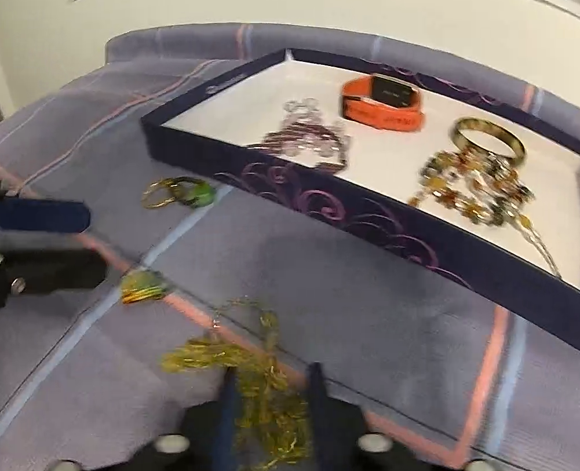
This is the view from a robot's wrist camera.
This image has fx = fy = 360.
**Based on this photo, what's the distance between the spot at x=22, y=437 and the spot at x=243, y=363 (metres)?**
0.10 meters

**depth from camera for the spot at x=243, y=363
Answer in metres.**
0.13 meters

**need distance the spot at x=53, y=44 to the spot at x=143, y=440
Answer in metres.**
0.96 meters

**Need to know if the spot at x=153, y=390 is further from the camera than the spot at x=26, y=177. (yes/no)**
no

**Distance from the spot at x=153, y=390 to the spot at x=44, y=74 (metres)?**
1.05 meters

**What's the camera depth reading for the spot at x=22, y=437 (metres)?**
0.10 meters

**Camera distance of the spot at x=53, y=44 (metres)?**
0.66 meters

